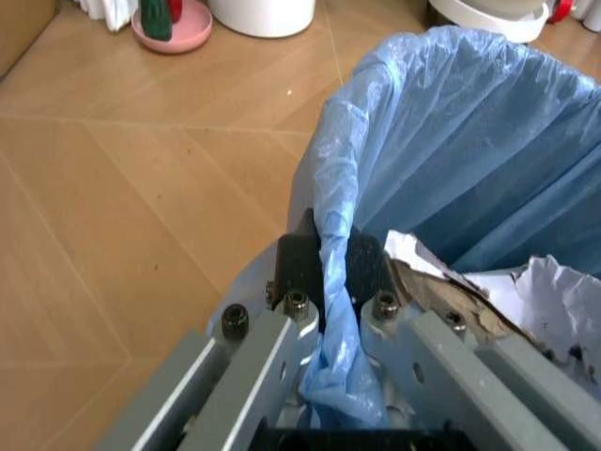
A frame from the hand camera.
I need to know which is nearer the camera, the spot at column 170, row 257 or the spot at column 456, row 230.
the spot at column 456, row 230
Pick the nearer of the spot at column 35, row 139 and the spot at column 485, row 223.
the spot at column 485, row 223
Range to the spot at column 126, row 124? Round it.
65 cm
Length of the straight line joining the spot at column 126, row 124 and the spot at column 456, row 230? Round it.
68 cm
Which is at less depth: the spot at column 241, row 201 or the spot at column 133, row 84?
the spot at column 241, row 201
